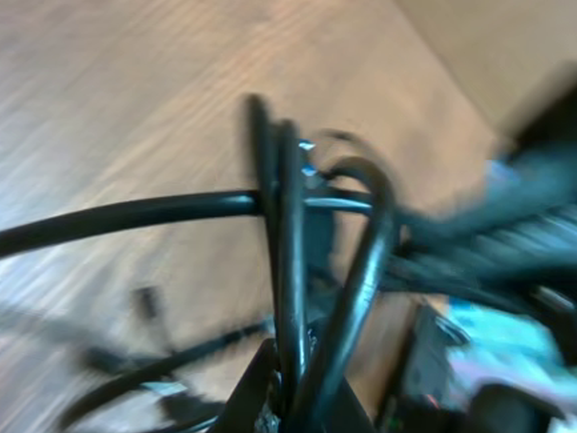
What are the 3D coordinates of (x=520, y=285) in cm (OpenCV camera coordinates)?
(8.0, 2.4, 14.7)

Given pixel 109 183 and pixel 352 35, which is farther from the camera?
pixel 352 35

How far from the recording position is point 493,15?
2.063 feet

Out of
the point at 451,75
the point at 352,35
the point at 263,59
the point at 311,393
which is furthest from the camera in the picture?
the point at 451,75

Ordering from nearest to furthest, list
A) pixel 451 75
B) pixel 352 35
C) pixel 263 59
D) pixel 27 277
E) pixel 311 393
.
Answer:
pixel 311 393
pixel 27 277
pixel 263 59
pixel 352 35
pixel 451 75

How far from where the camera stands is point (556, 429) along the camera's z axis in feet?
1.096

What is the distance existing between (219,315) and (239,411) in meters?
0.336

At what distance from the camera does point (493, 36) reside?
25.58 inches

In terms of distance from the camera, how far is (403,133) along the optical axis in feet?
2.002

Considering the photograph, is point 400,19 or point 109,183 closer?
point 109,183

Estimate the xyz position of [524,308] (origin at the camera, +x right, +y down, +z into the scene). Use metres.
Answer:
(0.080, 0.031, 0.145)

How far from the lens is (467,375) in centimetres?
53.2

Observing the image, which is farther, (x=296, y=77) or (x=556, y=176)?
(x=296, y=77)

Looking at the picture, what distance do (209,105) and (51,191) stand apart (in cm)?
17.0

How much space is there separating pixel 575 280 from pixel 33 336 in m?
0.325

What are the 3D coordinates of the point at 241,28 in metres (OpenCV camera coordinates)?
(-0.052, -0.211, 0.483)

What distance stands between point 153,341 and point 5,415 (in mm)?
104

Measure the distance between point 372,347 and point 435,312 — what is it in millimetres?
101

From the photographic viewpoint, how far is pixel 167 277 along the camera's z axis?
37.0cm

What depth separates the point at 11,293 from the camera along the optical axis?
0.305 meters

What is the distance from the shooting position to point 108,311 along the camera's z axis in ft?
1.108

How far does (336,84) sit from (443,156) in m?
0.218

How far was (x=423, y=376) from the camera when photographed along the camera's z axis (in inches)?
19.02
